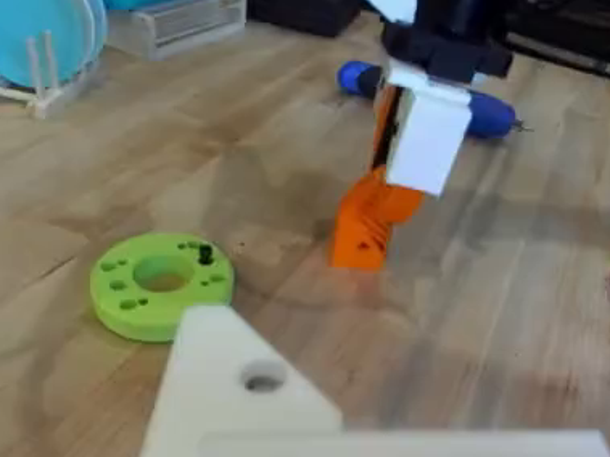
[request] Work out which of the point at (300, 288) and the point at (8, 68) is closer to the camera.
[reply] The point at (300, 288) is nearer the lens.
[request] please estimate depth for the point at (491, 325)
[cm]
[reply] About 41.2 cm.
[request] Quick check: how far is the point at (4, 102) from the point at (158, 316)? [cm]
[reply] 35.8 cm or so.
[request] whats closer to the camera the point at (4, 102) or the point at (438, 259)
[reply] The point at (438, 259) is nearer.
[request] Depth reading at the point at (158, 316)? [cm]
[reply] It's roughly 36.2 cm from the lens.
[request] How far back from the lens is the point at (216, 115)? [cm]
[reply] Estimated at 62.4 cm.
